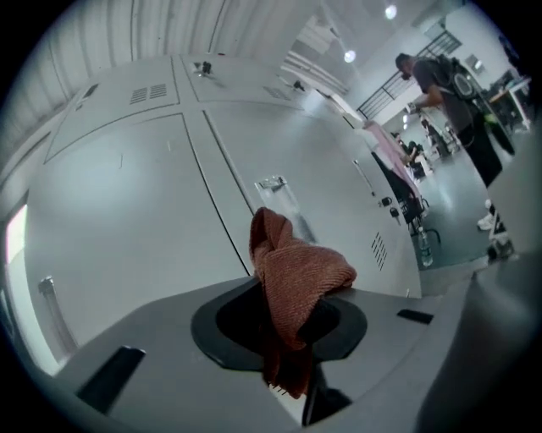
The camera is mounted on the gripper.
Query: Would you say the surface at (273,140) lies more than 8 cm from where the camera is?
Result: yes
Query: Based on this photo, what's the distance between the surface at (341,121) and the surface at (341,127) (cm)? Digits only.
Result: 8.1
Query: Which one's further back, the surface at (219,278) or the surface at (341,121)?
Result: surface at (341,121)
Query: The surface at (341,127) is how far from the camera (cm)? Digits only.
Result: 37.0
